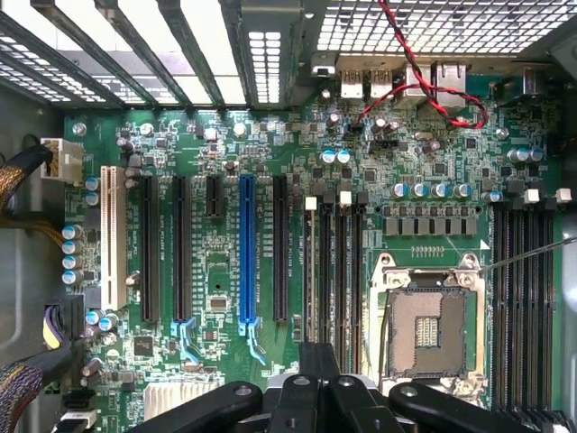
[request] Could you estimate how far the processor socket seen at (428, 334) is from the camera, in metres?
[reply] About 0.231 m.
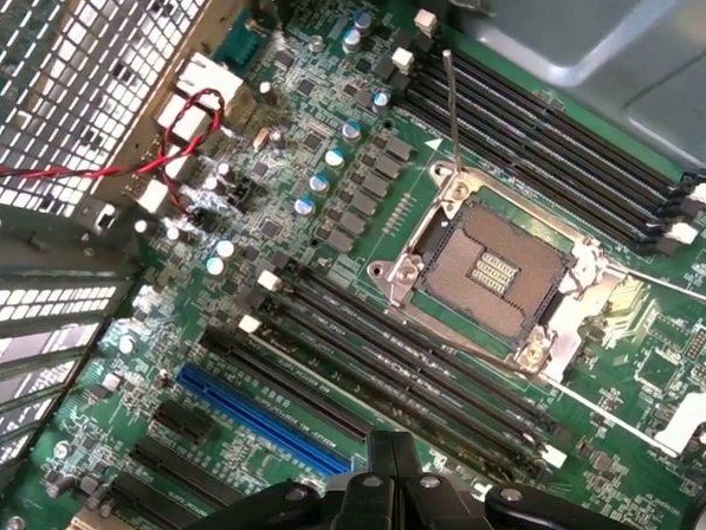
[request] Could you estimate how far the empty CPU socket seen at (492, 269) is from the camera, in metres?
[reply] About 0.221 m.
